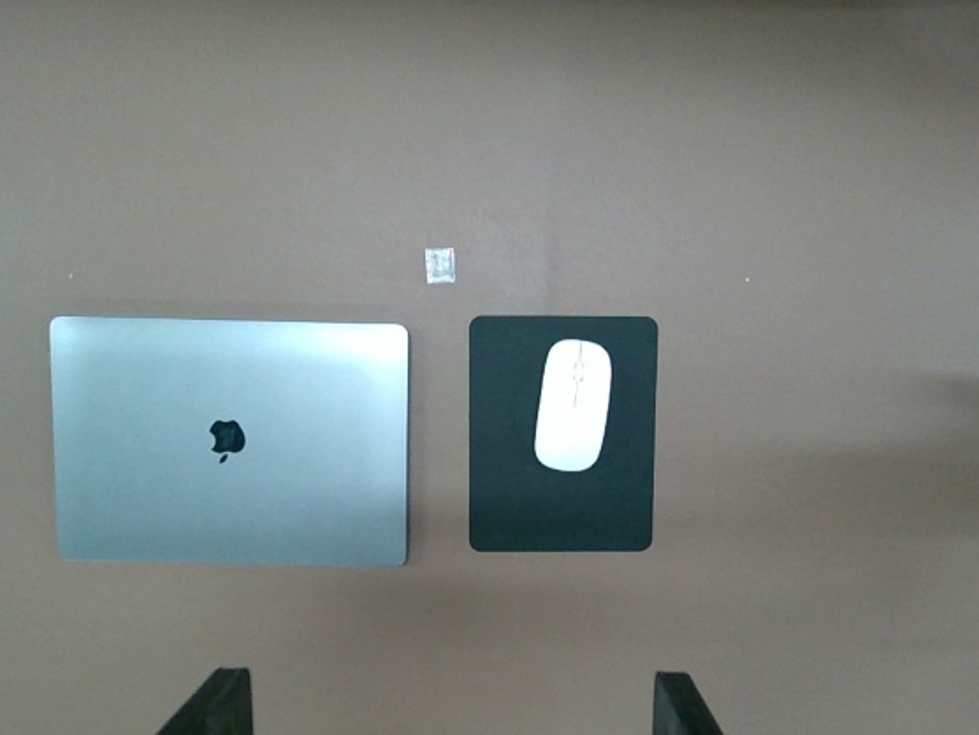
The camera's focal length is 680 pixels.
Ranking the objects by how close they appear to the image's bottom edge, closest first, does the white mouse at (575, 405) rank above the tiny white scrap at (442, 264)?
Yes.
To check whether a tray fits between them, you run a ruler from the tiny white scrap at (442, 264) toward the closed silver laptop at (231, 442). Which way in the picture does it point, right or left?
Left.
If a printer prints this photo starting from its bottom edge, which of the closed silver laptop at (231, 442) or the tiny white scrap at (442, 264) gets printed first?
The closed silver laptop.
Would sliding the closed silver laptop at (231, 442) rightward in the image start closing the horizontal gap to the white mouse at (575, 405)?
Yes.
